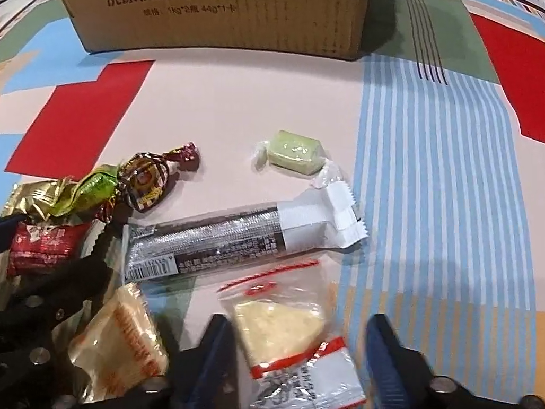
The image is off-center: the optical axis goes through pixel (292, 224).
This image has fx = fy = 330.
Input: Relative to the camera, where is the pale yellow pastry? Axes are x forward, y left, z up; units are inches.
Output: (4.5, 0.1, -1.4)
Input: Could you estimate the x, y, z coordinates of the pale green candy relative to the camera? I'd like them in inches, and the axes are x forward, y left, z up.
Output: (5.9, 0.1, 1.6)
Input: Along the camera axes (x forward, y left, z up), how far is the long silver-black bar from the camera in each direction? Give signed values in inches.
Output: (4.8, 0.9, -0.1)
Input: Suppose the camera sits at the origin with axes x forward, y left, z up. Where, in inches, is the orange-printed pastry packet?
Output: (3.7, 2.3, -1.4)
